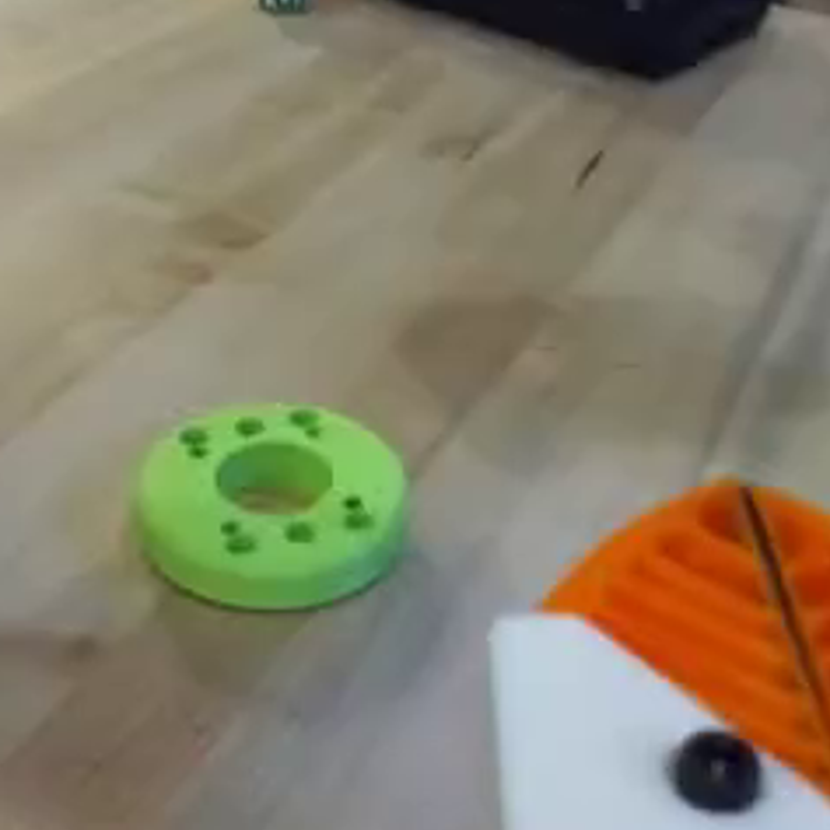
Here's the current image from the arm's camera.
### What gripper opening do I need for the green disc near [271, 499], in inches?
Around 3.4 inches.

